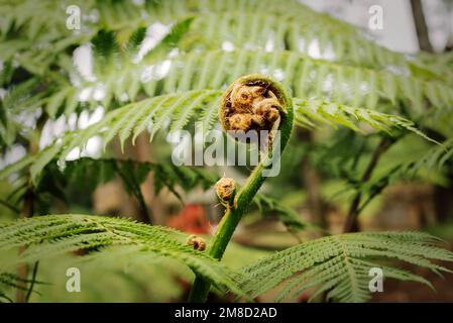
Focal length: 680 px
distance camera the young fern shoot
That's 502 mm.

Judging by the image, how wide do you think the young fern shoot is?
Roughly 47 mm.

Now find how far the green fern stem near (253, 177) is from the young fern shoot near (245, 118).
Best guess: 44 mm.

